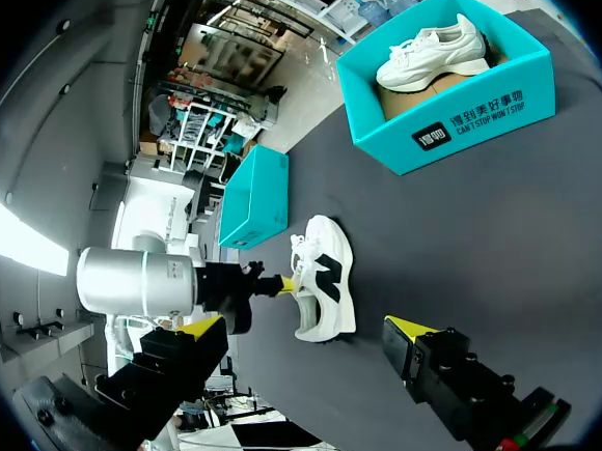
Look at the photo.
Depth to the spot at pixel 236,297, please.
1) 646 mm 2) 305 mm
2
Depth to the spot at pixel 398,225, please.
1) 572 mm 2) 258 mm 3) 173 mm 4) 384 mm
4
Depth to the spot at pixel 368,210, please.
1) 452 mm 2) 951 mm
1
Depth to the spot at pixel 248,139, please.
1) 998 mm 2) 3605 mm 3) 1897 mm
2
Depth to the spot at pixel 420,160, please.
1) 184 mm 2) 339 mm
2
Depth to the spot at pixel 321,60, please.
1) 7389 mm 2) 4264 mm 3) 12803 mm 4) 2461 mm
4
